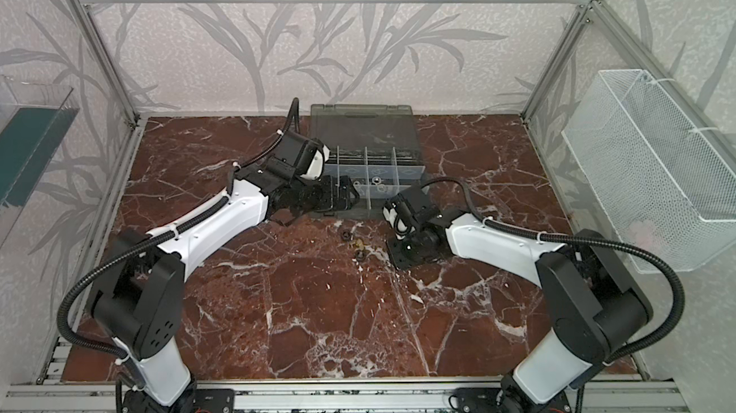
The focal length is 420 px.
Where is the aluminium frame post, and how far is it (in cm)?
(554, 64), 111.4 cm
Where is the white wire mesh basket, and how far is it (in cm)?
(685, 216), 61.4 cm
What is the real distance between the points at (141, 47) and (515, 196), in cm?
104.6
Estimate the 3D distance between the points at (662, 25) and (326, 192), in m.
0.738
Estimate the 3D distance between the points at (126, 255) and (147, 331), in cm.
8.8
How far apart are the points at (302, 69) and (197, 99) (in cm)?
33.2
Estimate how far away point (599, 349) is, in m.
0.454
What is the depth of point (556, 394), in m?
0.623
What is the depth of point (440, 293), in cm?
90.1
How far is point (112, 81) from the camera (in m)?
1.132
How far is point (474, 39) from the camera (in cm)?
110.2
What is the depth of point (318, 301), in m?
0.888
